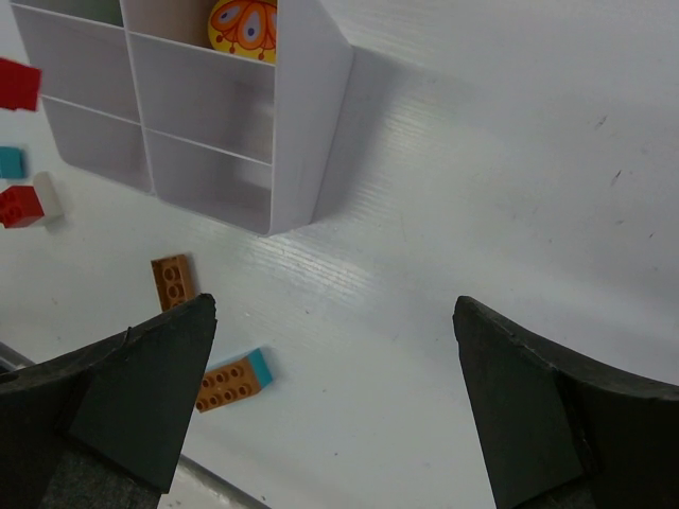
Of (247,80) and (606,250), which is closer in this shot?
(606,250)

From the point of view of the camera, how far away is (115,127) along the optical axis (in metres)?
0.347

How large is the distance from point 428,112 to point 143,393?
26.0cm

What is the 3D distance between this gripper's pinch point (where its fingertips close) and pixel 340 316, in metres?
0.192

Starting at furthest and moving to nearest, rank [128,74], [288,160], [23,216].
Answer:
[23,216], [128,74], [288,160]

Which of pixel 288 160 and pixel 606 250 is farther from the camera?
pixel 606 250

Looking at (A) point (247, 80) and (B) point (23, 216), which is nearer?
(A) point (247, 80)

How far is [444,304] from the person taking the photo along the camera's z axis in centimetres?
31.0

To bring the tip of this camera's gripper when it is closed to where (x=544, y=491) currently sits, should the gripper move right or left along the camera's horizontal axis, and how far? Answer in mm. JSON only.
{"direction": "right", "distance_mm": 44}

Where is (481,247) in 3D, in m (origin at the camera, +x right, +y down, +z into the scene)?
(0.095, -0.004, 0.296)

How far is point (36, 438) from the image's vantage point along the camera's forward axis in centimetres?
6.5

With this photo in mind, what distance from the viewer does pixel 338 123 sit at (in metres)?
0.316

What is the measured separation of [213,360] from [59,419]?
329 mm

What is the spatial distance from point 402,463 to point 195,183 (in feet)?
0.914

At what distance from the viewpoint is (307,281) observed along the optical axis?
0.343m

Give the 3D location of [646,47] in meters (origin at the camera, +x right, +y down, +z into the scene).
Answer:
(0.181, -0.125, 0.250)

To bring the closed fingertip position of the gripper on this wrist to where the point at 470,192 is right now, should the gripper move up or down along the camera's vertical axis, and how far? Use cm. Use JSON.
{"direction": "up", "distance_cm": 6.1}

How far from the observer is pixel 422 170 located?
0.302 m

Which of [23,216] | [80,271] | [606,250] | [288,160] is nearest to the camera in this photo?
[288,160]

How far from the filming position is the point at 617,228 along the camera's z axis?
0.268 meters

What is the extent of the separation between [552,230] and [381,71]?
16.4cm

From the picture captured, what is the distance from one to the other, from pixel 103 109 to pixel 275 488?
36.0 cm

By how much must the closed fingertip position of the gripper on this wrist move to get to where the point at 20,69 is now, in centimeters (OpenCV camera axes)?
(-13.7, -9.8, 3.0)

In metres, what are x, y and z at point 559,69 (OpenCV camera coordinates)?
(0.137, -0.118, 0.266)

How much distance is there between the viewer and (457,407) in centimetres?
31.8

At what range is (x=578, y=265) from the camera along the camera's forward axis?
0.913 feet

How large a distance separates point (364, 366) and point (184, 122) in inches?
8.98
